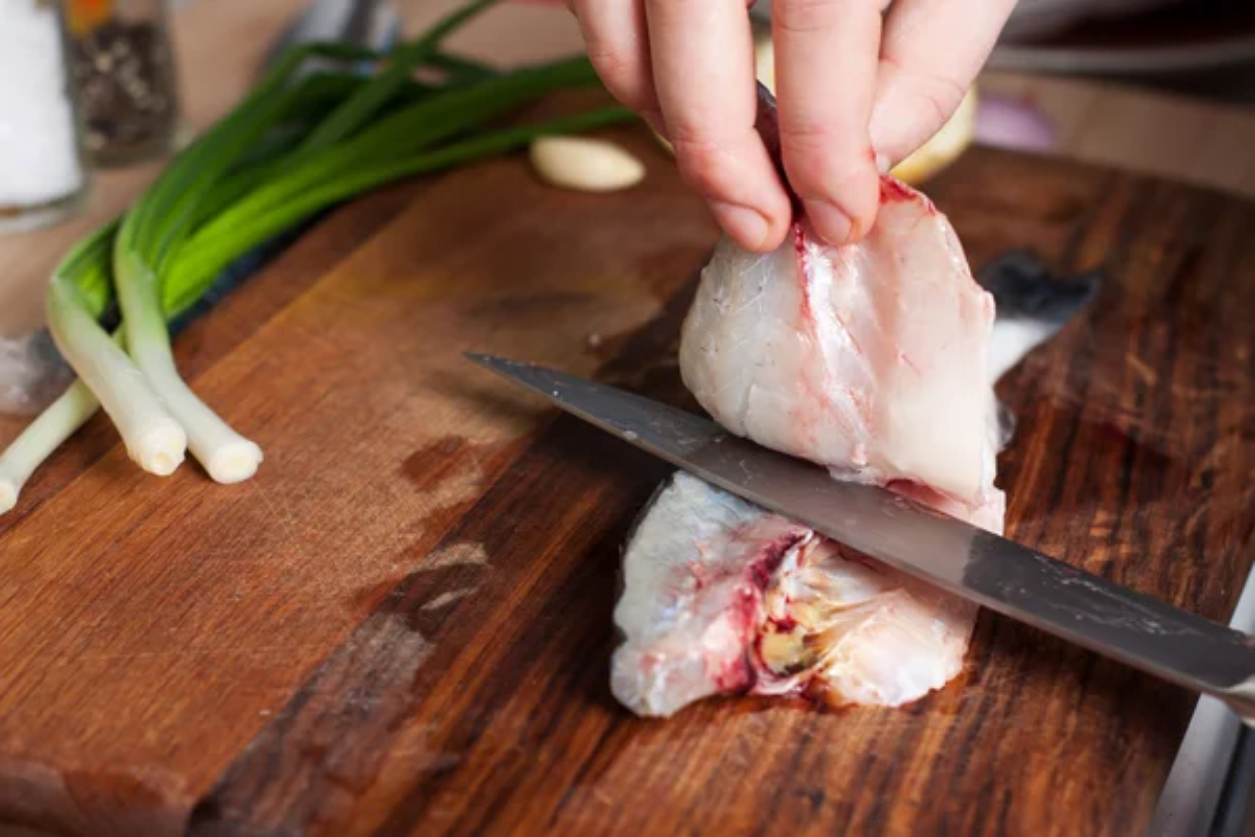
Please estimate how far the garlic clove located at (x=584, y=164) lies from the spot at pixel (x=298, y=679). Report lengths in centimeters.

around 24.2 centimetres

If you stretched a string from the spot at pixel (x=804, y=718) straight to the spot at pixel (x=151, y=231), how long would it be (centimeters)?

around 24.3 centimetres

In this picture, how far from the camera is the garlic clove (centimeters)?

around 66.1 centimetres

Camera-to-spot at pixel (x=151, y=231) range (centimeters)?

around 59.7 centimetres

